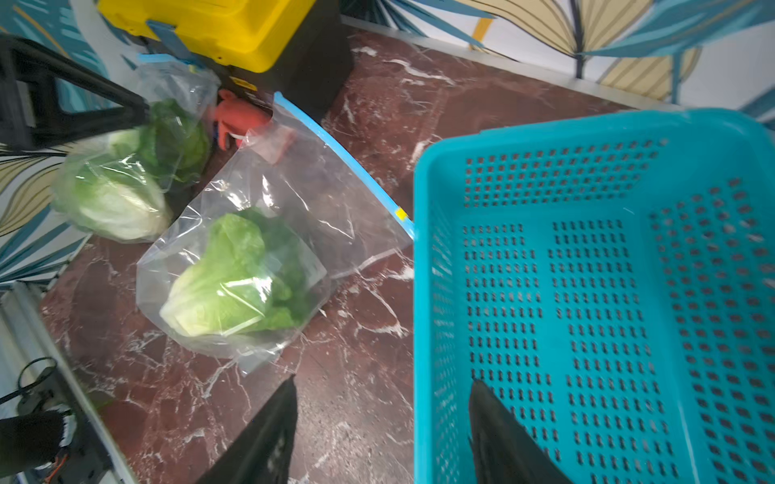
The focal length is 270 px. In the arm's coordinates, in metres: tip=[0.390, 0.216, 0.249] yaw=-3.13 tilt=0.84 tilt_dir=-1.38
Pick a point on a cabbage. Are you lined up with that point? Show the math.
Cabbage: pixel (240, 291)
Going straight down, the gripper lands at: (413, 368)
Offset right in the picture ≈ -0.176 m
Offset up in the picture ≈ 0.063 m
Picture right, in the arm's axes = (cos(yaw), sin(yaw)) = (cos(-3.13), sin(-3.13)) = (-1.000, -0.012)
Picture up, in the arm's axes = (-sin(yaw), cos(yaw)) = (0.012, -1.000)
Move = offset right × picture right + offset up × picture up = -0.176 × (-1.000, -0.012) + 0.063 × (0.012, -1.000) = (0.177, -0.061) m
Goal = tip + move = (0.390, 0.216) + (0.177, -0.061) = (0.567, 0.155) m
Length of the move = √(0.177² + (-0.061)²) = 0.187 m
Lined up (within 0.02 m)? 0.187 ≥ 0.02, so no
